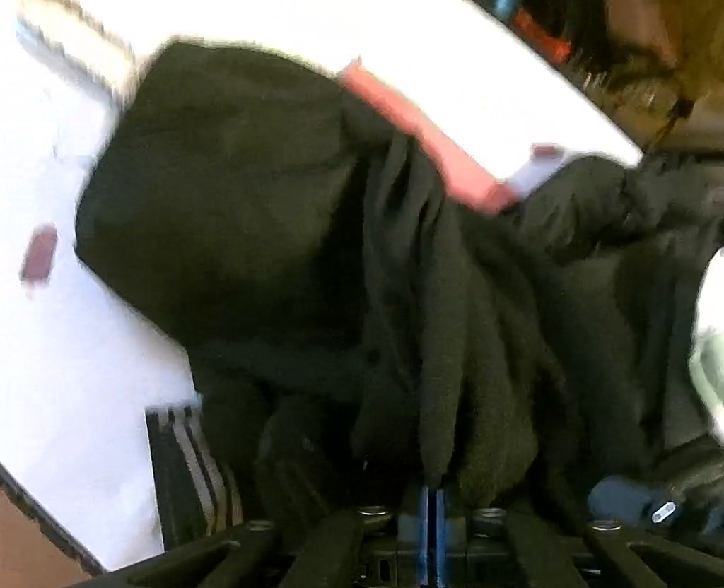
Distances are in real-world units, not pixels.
Going straight from point [13, 266] to point [642, 41] covers 84cm.
Going straight from point [721, 422] to point [208, 353] covers 31cm.
Going straight from point [546, 22] to point [165, 470] covers 73cm.
The distance between the lens and point [546, 22] is 65cm.
The camera is separated from point [13, 266] by 26cm.
Along the camera's viewing axis, point [165, 470] is 24cm out.
